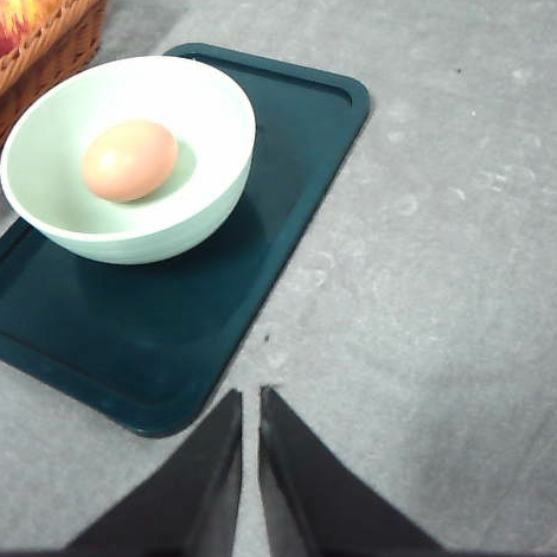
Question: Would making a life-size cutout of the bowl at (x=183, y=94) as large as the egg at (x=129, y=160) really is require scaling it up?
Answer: no

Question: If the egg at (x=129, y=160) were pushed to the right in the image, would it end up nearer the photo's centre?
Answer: yes

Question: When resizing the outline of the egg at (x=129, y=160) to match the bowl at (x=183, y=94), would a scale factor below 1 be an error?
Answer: yes

